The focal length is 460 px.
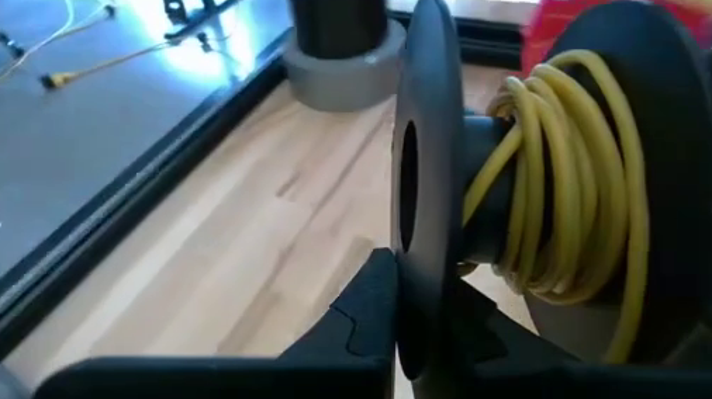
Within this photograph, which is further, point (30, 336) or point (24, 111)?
point (24, 111)

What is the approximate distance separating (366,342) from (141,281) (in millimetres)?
341

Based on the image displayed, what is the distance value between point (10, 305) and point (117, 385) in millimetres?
382

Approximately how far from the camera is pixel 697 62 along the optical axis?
78 millimetres

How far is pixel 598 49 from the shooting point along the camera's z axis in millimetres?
103

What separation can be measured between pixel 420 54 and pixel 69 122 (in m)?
2.46

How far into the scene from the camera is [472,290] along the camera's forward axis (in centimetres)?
8.0

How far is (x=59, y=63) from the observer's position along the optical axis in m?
2.58

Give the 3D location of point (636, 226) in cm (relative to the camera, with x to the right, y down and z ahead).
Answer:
(5.2, 0.5, 8.5)

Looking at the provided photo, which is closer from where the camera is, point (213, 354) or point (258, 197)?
point (213, 354)

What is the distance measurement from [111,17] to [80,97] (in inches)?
42.93

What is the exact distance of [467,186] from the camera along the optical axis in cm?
9.4

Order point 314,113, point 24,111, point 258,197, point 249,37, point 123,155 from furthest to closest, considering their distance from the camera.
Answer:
point 249,37, point 24,111, point 123,155, point 314,113, point 258,197

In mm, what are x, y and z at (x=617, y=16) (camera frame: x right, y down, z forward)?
(56, -39, 97)

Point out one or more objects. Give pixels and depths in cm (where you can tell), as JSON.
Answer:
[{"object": "black spool", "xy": [431, 190], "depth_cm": 8.0}, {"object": "yellow cord", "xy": [562, 205]}]

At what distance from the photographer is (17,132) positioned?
2079mm

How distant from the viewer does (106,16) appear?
306.5 cm

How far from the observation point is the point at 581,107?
0.304 ft
